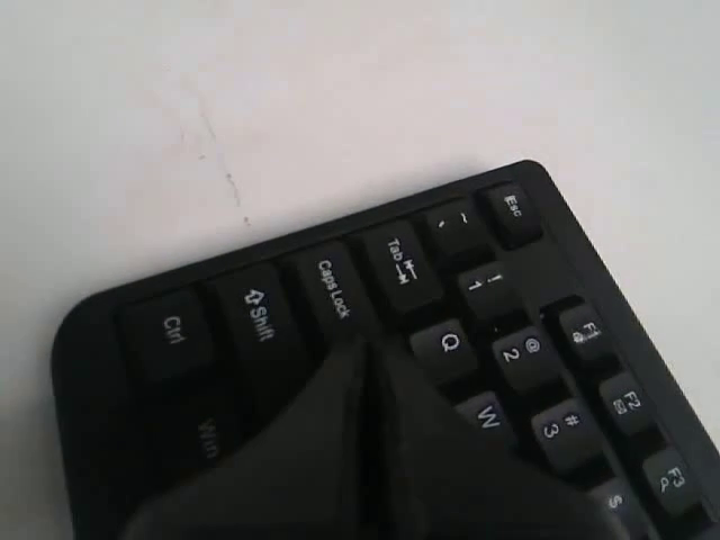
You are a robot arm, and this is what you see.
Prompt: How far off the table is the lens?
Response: The camera is at 14.5 cm.

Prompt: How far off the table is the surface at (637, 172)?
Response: Its height is 0.0 cm.

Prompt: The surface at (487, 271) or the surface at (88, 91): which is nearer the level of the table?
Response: The surface at (88, 91) is lower.

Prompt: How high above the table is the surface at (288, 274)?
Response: It's 1.9 cm up.

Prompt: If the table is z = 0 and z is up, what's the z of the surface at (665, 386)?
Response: It's 2.2 cm up.

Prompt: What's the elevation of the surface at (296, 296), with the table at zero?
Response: Its height is 1.9 cm.

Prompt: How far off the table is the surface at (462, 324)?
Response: It's 2.1 cm up.

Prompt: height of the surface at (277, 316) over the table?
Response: It's 2.0 cm up.

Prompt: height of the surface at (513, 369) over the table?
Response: It's 2.2 cm up.

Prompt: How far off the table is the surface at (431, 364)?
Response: Its height is 2.1 cm.

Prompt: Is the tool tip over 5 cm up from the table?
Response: no

